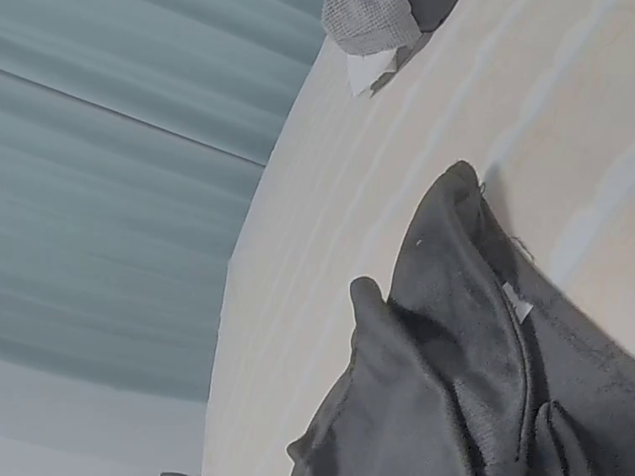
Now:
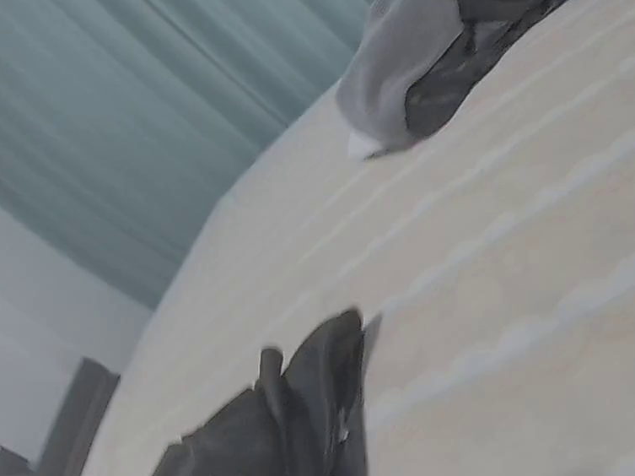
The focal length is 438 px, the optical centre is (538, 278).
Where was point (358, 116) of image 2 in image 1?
[359, 24]
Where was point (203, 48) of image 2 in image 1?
[158, 124]
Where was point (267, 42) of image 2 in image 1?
[218, 91]
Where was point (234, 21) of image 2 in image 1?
[178, 84]
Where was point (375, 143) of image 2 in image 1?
[383, 59]
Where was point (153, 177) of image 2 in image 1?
[160, 271]
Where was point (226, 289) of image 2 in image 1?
[272, 311]
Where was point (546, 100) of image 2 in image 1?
out of view
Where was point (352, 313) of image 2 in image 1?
[462, 170]
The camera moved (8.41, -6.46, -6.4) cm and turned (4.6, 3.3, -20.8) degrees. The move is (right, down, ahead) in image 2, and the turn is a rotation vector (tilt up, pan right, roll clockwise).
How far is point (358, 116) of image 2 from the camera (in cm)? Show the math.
Match in image 1: (359, 24)
Lens distortion: too large to triangulate
Depth ≈ 38.2 cm
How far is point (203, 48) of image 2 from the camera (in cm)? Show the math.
Match in image 1: (158, 124)
Lens distortion: too large to triangulate
Depth ≈ 126.6 cm
